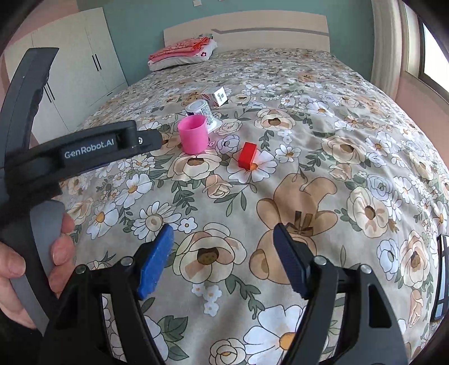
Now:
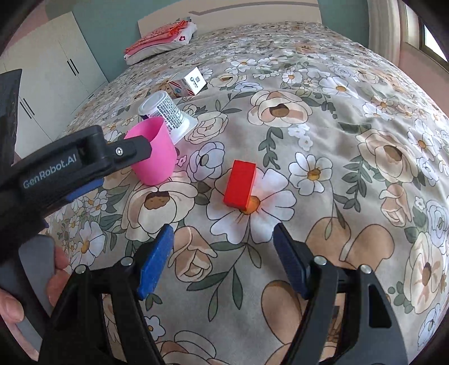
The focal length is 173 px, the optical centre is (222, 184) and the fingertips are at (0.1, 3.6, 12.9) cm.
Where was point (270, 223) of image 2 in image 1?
[263, 174]
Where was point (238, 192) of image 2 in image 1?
[246, 157]
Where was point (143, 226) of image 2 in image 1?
[187, 173]
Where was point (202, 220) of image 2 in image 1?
[224, 172]
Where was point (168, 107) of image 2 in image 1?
[206, 111]
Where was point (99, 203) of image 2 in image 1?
[147, 164]
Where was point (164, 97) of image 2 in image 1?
[205, 104]
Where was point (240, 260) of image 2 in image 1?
[245, 189]
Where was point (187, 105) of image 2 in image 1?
[214, 112]
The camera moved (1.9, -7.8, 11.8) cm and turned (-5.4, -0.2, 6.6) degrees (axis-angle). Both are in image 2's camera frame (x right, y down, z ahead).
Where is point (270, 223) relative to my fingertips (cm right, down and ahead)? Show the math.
Match in image 1: (263, 174)
Lens distortion: small
Without the rotation = (263, 174) rotated by (5.4, 0.2, -6.6) degrees = (262, 153)
Disparity in y = 153 − 223 = -70 px
Pixels from centre = 153 − 184 = -31 px
Depth = (focal length × move down − pixels from centre × move ahead) / disparity = (173 × (-7.8) − (-31) × 11.8) / (-70) = (-1349.4 − (-365.8)) / (-70) = -983.6 / (-70) = 14.1 cm
Right of the camera ≈ 4.1 cm
Down from the camera ≈ 3.4 cm
From the fingertips = (right, down, depth) − fingertips = (4.1, 3.4, 14.1) − (0.1, 3.6, 12.9) = (4.0, -0.2, 1.2) cm
Between the fingers? maybe
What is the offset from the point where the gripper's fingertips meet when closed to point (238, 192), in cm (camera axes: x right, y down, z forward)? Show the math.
Match in image 1: (246, 157)
Lens distortion: small
Without the rotation = (246, 157) rotated by (5.4, 0.2, -6.6) degrees = (243, 137)
Disparity in y = 137 − 192 = -55 px
Pixels from centre = 137 − 184 = -47 px
Depth = (focal length × move down − pixels from centre × move ahead) / disparity = (173 × (-7.8) − (-47) × 11.8) / (-55) = (-1349.4 − (-554.6)) / (-55) = -794.8 / (-55) = 14.5 cm
Right of the camera = (x − centre x) × depth / focal length = (238 − 222) × 14.5 / 173 = 1.3 cm
Down from the camera = (y − centre y) × depth / focal length = (192 − 184) × 14.5 / 173 = 0.7 cm
From the fingertips = (right, down, depth) − fingertips = (1.3, 0.7, 14.5) − (0.1, 3.6, 12.9) = (1.2, -2.9, 1.6) cm
Between the fingers? no
